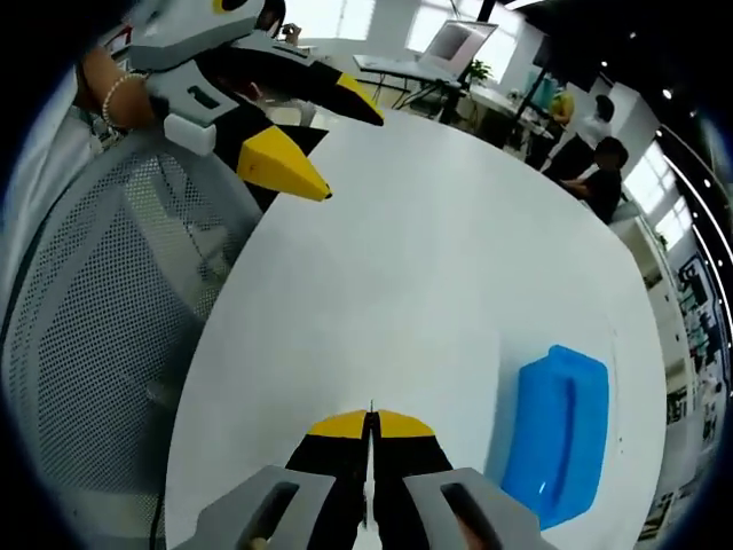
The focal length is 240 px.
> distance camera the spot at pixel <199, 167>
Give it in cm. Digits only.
16.3
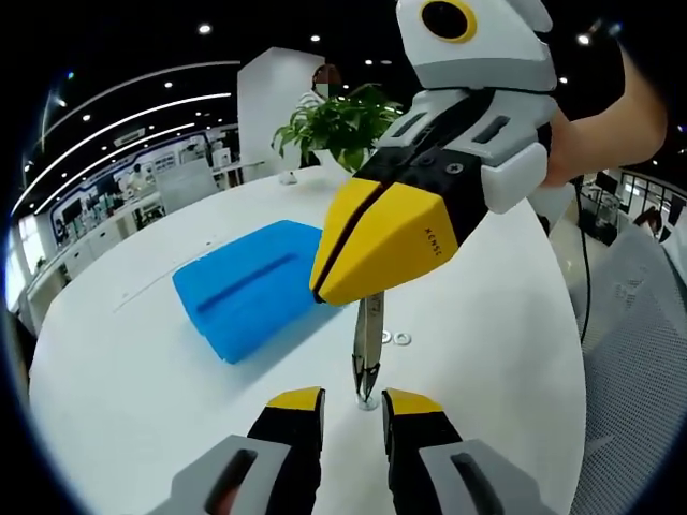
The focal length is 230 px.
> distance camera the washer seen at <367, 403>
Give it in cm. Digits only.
14.1
